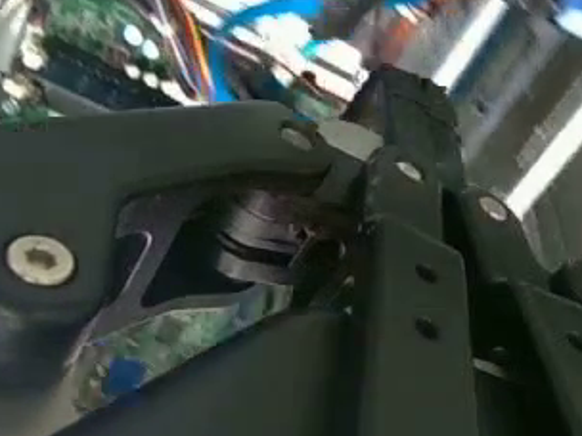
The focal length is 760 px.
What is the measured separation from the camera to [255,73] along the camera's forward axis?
310 millimetres

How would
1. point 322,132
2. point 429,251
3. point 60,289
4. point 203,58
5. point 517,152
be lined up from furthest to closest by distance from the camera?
point 203,58
point 517,152
point 322,132
point 429,251
point 60,289

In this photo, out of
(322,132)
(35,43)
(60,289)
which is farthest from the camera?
(35,43)

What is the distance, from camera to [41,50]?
0.352 meters

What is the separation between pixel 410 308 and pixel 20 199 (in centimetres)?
4.2

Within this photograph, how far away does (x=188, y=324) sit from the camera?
0.465 meters

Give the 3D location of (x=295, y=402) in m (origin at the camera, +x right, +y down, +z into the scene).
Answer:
(0.001, 0.018, 0.075)

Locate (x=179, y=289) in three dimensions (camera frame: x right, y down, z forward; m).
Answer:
(-0.015, 0.010, 0.109)

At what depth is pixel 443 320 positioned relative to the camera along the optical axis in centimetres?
8.4

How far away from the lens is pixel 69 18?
0.355 m

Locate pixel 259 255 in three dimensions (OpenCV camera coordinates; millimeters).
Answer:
(-4, 5, 112)

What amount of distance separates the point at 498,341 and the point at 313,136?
42 millimetres

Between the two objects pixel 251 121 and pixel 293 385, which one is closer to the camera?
pixel 293 385

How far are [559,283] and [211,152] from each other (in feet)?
0.185

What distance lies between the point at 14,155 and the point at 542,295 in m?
0.067

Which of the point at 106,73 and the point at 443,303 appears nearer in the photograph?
the point at 443,303

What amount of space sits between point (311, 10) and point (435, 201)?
124mm

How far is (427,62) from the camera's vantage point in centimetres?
22.6

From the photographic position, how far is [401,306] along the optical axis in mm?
83

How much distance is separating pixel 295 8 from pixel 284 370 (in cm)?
16.8

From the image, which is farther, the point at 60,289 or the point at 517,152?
the point at 517,152

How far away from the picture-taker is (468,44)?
0.661 ft

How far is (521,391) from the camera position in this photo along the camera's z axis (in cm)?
9.1
